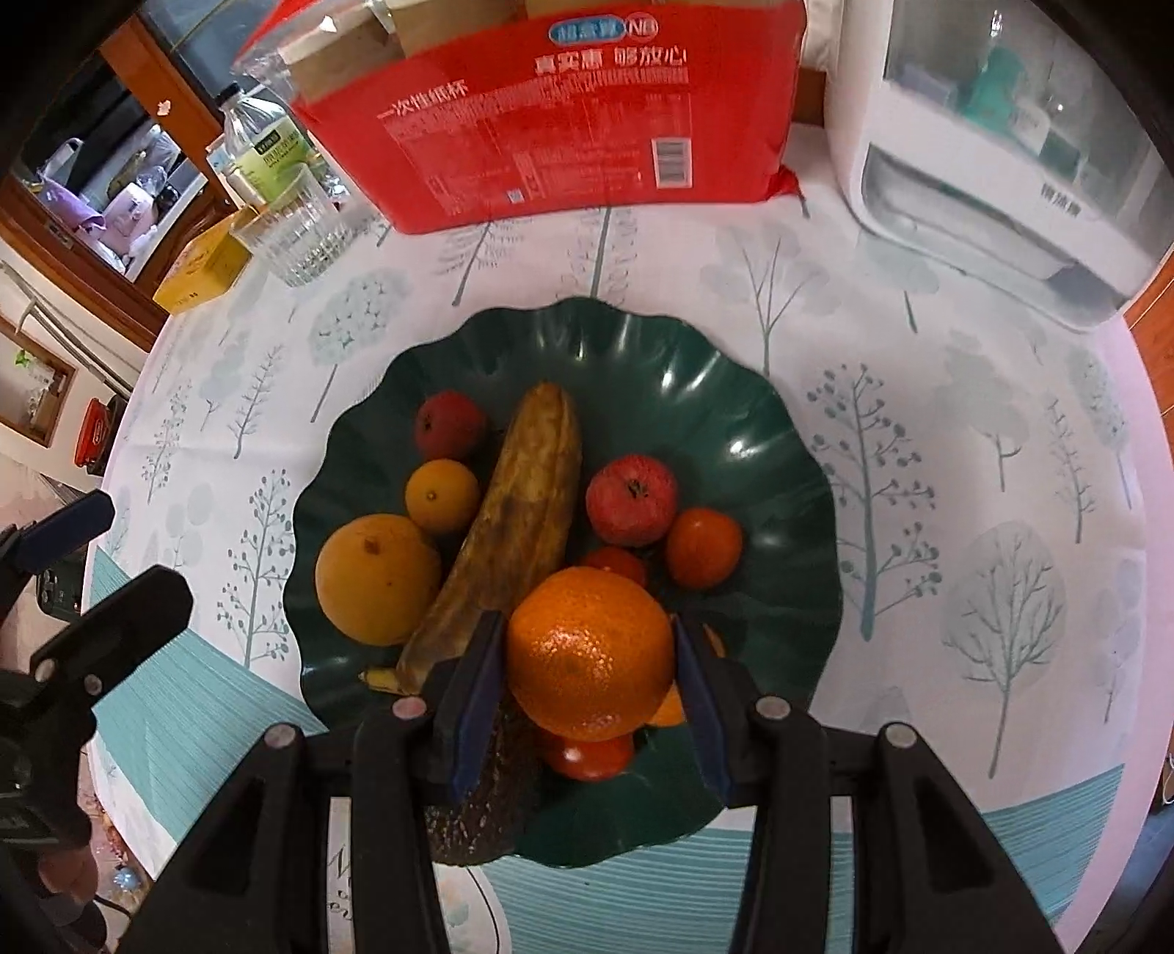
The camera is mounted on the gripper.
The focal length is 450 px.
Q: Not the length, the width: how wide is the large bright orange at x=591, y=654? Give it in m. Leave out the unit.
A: 0.042
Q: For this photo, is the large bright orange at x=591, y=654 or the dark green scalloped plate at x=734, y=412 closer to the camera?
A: large bright orange
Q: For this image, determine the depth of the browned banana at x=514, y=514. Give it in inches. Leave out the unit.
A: 6.1
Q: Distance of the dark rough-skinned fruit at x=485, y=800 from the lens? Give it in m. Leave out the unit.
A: 0.110
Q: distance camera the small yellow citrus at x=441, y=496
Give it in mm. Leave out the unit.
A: 167
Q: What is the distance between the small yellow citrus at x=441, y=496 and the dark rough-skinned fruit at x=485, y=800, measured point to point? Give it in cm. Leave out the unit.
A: 11.1
